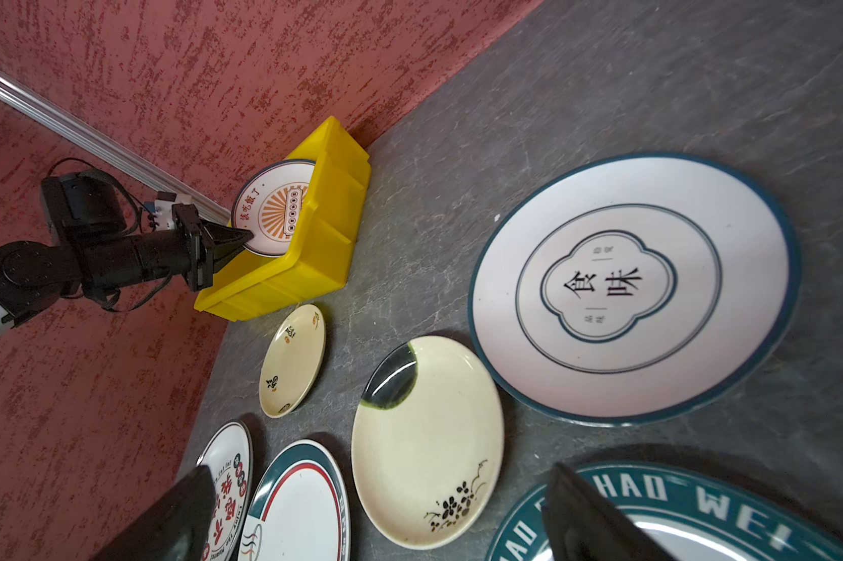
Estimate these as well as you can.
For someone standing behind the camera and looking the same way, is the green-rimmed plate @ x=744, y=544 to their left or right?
right
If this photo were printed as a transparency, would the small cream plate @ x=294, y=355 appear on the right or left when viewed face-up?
left
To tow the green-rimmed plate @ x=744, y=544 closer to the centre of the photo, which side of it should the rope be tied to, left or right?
left
